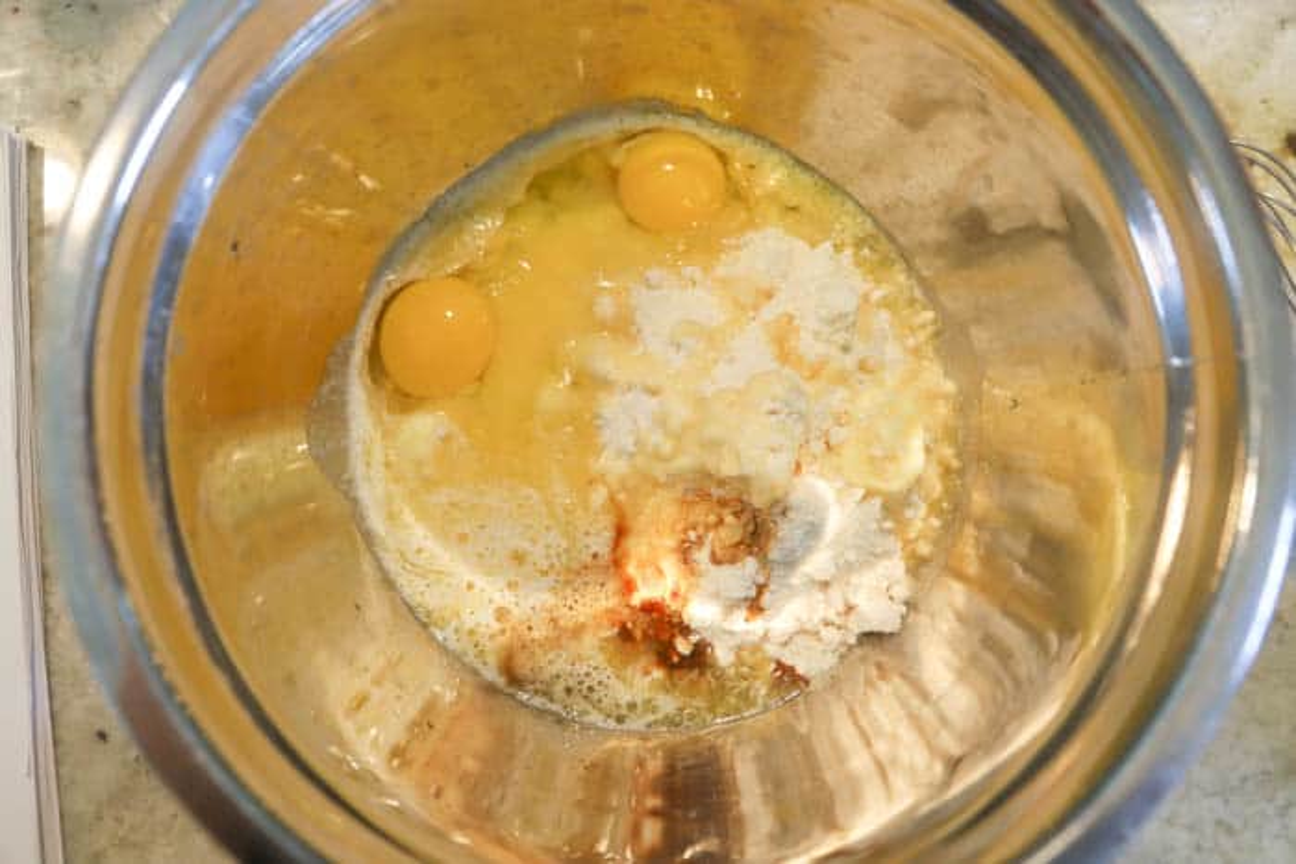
the raw egg seen at <436, 337> camera depth: 521 millimeters
estimated depth of the batter ingredient mixture: 529 millimeters
the white powder seen at <772, 437> z-depth: 528 millimeters
